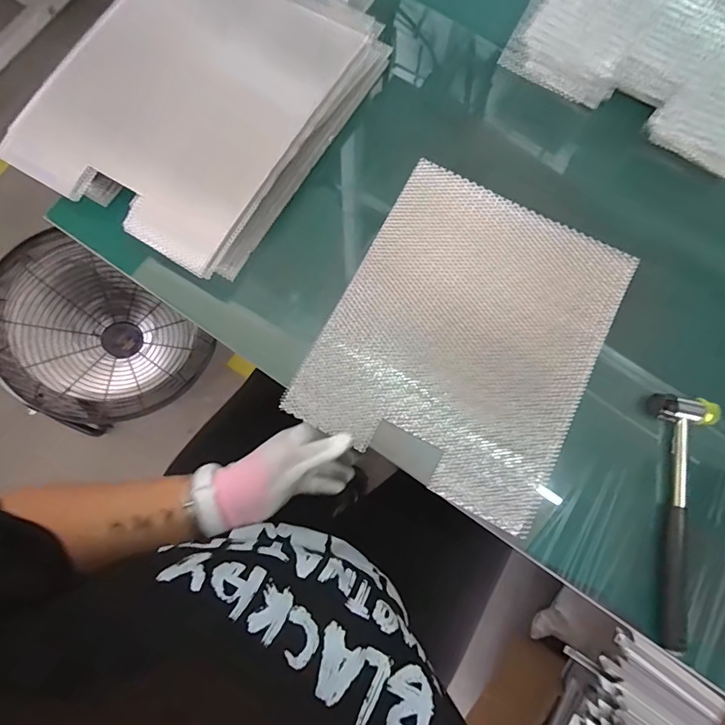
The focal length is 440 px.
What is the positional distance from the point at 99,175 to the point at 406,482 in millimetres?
590

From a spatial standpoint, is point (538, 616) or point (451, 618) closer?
point (451, 618)

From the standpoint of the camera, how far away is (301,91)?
0.577 meters

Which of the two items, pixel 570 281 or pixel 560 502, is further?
pixel 560 502

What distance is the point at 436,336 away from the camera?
487 millimetres

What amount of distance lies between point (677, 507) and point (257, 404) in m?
0.570

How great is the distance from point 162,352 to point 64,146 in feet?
1.895

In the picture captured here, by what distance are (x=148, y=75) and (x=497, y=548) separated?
73.7 cm

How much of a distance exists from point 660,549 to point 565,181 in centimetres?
52.4

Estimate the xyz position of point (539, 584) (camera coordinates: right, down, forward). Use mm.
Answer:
(444, 556, 1110)

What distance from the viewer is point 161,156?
53.4cm

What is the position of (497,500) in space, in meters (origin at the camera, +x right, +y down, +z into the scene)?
(0.137, 0.139, 0.448)

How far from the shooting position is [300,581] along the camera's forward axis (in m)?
0.312

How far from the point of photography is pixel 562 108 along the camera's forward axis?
632mm

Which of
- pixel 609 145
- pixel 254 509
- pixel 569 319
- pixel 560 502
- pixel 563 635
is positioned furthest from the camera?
pixel 560 502

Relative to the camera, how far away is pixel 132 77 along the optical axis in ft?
1.627

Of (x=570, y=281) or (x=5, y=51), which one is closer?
(x=570, y=281)

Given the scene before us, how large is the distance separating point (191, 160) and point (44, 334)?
53.5 centimetres

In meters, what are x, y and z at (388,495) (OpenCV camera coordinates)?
(0.042, 0.218, 0.727)

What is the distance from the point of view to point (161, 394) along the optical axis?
3.531 ft

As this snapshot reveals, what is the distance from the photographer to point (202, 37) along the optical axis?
0.497 m

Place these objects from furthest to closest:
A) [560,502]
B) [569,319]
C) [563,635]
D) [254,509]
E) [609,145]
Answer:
[560,502] > [563,635] > [609,145] > [569,319] > [254,509]

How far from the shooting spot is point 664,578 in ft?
1.442
